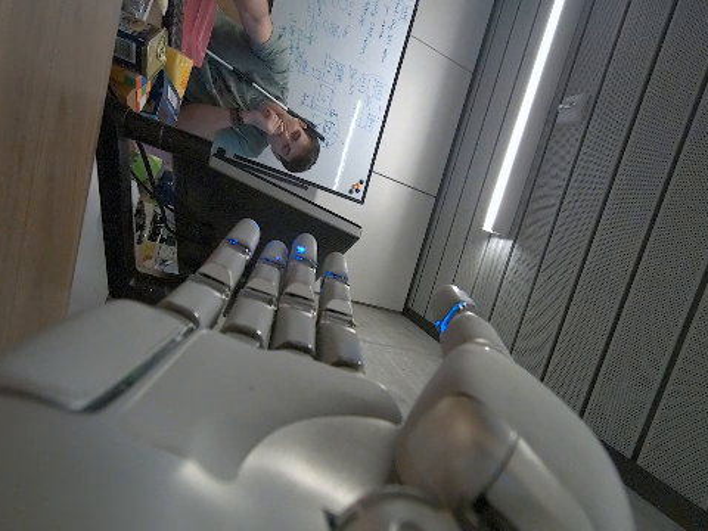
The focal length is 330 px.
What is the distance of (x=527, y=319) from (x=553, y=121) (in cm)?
95.8

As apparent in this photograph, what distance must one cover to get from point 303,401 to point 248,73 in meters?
1.510

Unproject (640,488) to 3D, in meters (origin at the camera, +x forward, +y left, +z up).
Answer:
(1.058, -0.961, -0.692)

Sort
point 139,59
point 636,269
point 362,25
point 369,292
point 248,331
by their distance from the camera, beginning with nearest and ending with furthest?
point 248,331 → point 139,59 → point 636,269 → point 362,25 → point 369,292

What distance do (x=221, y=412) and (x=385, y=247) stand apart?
2.420 metres

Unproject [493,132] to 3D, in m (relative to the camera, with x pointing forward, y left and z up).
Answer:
(2.098, -0.897, 0.790)

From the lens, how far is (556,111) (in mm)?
1688

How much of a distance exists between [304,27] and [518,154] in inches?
51.53

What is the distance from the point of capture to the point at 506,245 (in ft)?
5.927

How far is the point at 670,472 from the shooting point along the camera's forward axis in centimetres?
100.4

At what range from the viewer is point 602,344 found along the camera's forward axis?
1264 millimetres

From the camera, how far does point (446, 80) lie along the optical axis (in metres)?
2.341

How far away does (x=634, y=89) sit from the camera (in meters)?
1.363

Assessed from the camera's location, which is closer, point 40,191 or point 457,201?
point 40,191

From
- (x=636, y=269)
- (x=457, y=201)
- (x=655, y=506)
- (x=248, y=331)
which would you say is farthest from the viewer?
(x=457, y=201)

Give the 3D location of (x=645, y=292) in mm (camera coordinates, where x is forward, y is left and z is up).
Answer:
(1172, -1068, -93)

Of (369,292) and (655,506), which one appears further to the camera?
(369,292)

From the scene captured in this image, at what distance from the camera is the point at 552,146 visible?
1.670 metres

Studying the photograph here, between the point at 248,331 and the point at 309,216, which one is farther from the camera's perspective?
the point at 309,216

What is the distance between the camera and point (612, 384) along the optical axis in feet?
3.937

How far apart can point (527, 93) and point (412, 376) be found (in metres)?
1.486

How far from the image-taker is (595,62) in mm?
1550

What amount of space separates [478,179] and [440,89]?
2.300 feet
